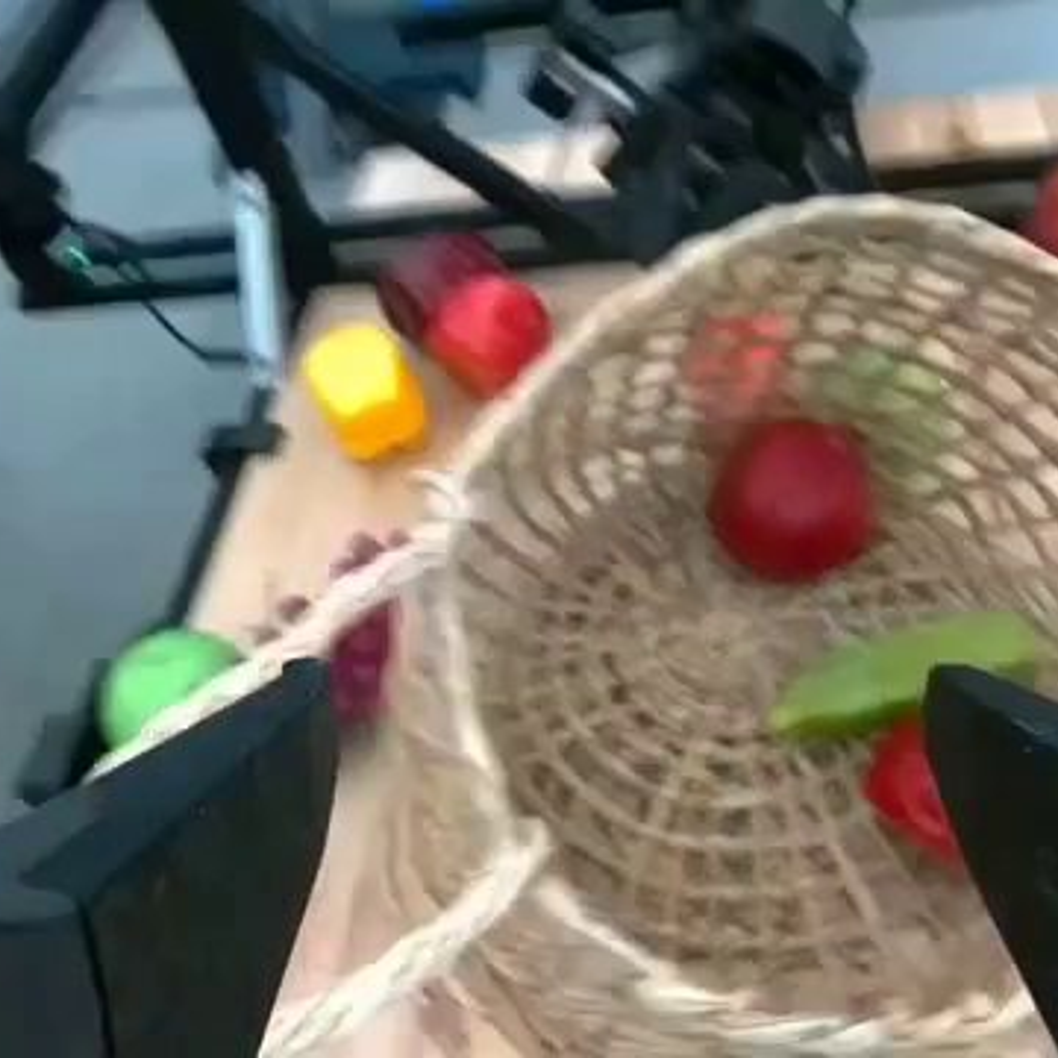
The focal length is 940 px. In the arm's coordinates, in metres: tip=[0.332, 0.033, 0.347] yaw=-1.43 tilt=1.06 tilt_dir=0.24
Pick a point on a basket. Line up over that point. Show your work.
Basket: pixel (859, 589)
Spot straight below the gripper: (720, 1018)
Offset right in the picture ≈ 0.093 m
Offset up in the picture ≈ 0.246 m
Picture right, in the arm's axes = (cos(yaw), sin(yaw)) = (cos(-1.43), sin(-1.43)) = (0.140, -0.990)
Picture up, in the arm's axes = (-sin(yaw), cos(yaw)) = (0.990, 0.140)
Move = offset right × picture right + offset up × picture up = 0.093 × (0.140, -0.990) + 0.246 × (0.990, 0.140) = (0.257, -0.058) m
New position = tip + move = (0.332, 0.033) + (0.257, -0.058) = (0.589, -0.025) m
Length of the move = √(0.257² + (-0.058)²) = 0.263 m
Lined up before moving (within 0.02 m)? 0.263 ≥ 0.02, so no
